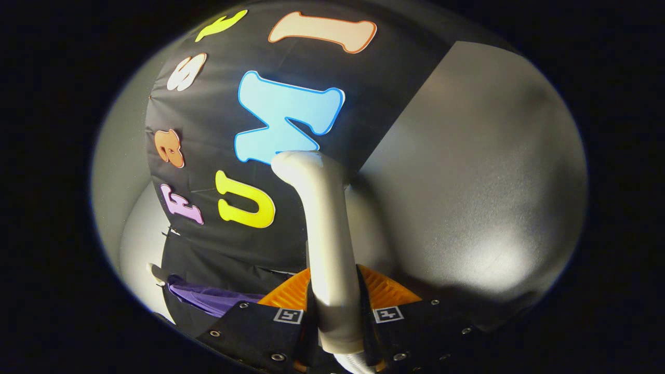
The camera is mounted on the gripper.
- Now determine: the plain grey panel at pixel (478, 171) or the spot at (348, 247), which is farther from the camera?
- The spot at (348, 247)
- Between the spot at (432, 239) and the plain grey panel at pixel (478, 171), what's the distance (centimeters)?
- Approx. 6.4 centimetres
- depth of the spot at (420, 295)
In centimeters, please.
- Approx. 9.7 centimetres
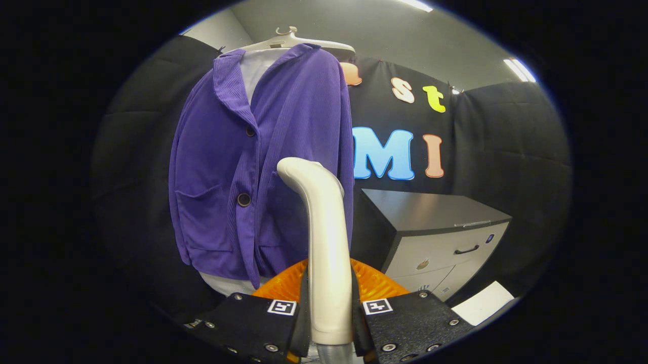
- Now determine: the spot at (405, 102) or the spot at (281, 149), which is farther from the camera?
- The spot at (405, 102)
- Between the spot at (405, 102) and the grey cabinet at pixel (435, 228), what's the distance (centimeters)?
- Approx. 90.1 centimetres
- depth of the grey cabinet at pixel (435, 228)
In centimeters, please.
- Approx. 28.3 centimetres
